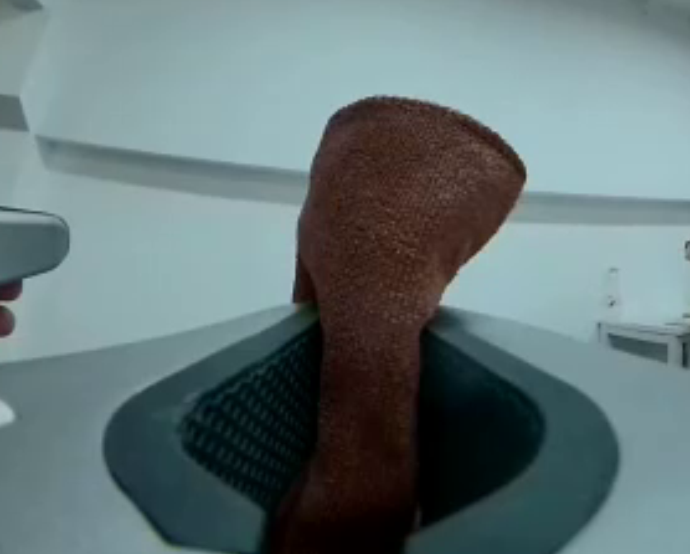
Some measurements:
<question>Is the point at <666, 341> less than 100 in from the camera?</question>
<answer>yep</answer>
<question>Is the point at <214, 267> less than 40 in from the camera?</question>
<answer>nope</answer>
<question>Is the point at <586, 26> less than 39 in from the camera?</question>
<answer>nope</answer>
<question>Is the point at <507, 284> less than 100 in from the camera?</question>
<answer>yep</answer>
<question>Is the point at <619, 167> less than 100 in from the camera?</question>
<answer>yep</answer>
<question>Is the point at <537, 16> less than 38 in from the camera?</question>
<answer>nope</answer>
